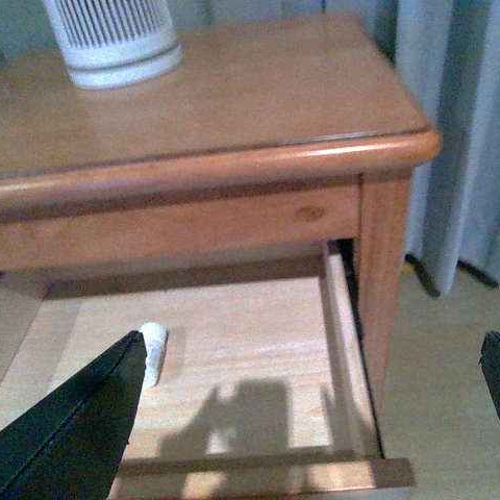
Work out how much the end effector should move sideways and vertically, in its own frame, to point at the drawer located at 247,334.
Left: 4.0 cm, down: 21.6 cm.
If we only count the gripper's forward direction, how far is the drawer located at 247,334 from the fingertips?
25.3 cm.
